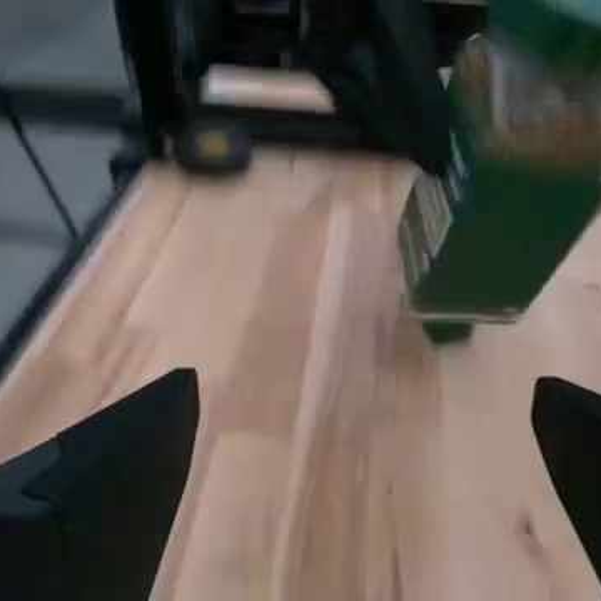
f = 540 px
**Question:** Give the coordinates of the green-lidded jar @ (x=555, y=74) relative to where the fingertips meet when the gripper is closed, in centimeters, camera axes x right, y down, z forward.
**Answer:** (4.3, -7.1, 1.3)

